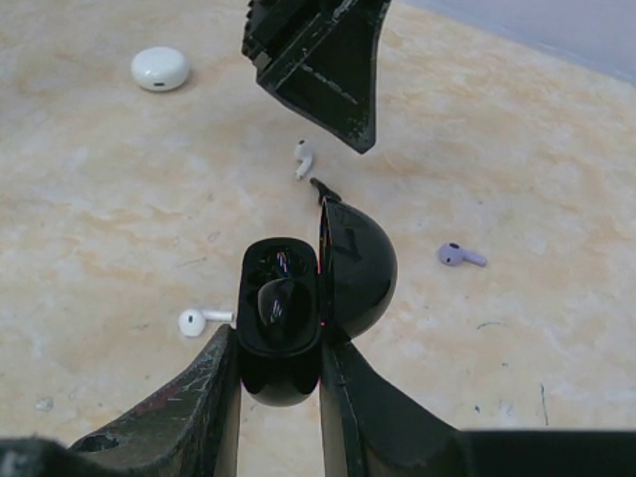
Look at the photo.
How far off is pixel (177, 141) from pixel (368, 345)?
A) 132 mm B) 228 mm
B
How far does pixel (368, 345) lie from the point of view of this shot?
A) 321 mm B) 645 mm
A
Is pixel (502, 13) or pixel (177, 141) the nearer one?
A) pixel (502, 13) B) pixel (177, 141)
B
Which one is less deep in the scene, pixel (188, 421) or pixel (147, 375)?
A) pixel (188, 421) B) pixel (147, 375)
A
